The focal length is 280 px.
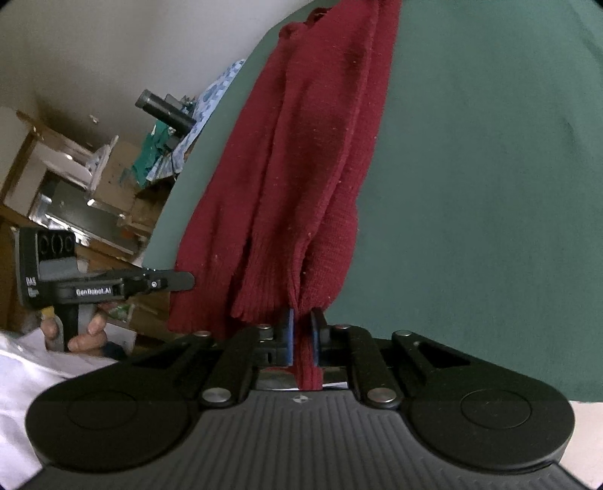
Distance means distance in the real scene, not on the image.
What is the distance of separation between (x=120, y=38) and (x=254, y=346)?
126.7 centimetres

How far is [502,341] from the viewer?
0.098m

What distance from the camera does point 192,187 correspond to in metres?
0.444

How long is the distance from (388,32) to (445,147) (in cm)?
18.0

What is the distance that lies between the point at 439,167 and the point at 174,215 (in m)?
0.431

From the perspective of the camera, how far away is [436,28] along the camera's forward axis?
0.645 feet

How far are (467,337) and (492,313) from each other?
0.056ft

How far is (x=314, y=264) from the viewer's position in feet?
0.560

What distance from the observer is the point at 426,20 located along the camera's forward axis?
8.28 inches

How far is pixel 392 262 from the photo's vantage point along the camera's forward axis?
157 millimetres

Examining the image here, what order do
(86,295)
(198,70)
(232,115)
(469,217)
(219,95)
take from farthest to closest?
(198,70) → (219,95) → (232,115) → (86,295) → (469,217)

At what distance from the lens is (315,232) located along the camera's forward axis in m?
0.173

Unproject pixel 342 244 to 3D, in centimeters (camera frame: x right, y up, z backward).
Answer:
(2.7, -0.1, -17.7)

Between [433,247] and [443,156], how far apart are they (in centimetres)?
6.2

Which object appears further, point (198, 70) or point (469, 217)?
point (198, 70)

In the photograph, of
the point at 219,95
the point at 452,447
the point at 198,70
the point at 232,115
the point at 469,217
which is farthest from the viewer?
the point at 198,70

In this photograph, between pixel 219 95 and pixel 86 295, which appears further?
pixel 219 95

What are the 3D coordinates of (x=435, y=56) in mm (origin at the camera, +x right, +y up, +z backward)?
(122, 168, -186)

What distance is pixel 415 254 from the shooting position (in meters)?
0.149

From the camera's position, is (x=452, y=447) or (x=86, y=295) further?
(x=86, y=295)

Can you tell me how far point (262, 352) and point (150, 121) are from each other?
1.585m

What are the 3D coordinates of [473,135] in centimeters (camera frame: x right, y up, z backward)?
(11.1, 6.9, -14.3)

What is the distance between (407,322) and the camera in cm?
13.7
